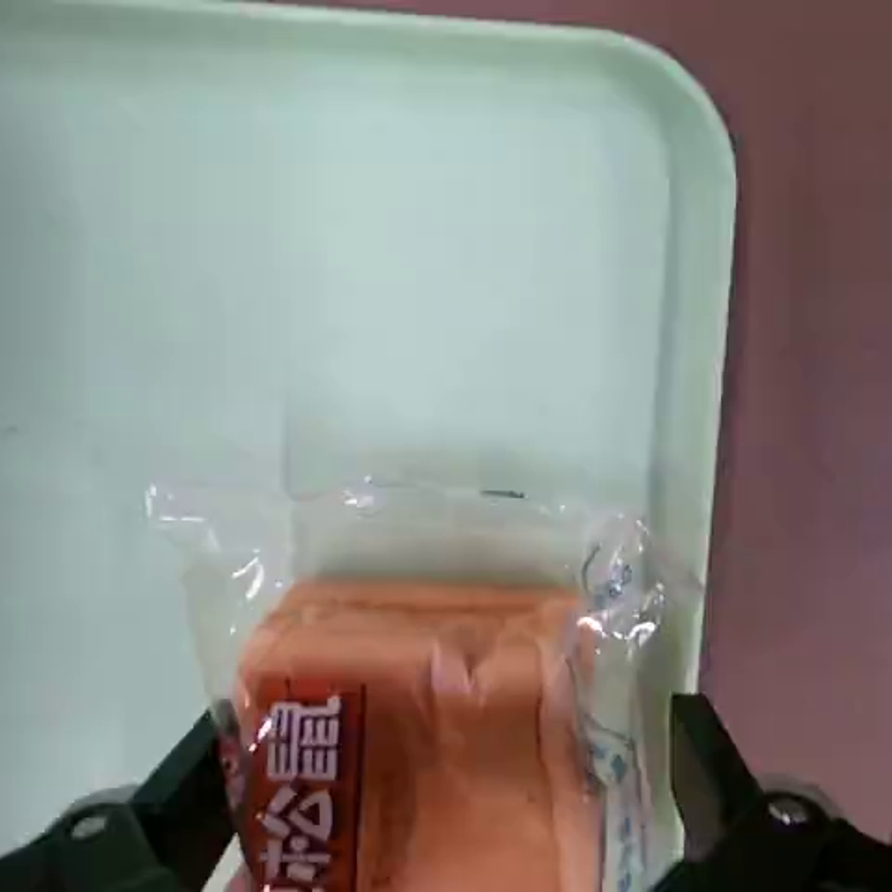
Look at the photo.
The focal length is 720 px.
How far do the fingertips need to slide left or right to match up with the pack @ 432,725, in inches? left by 0.2
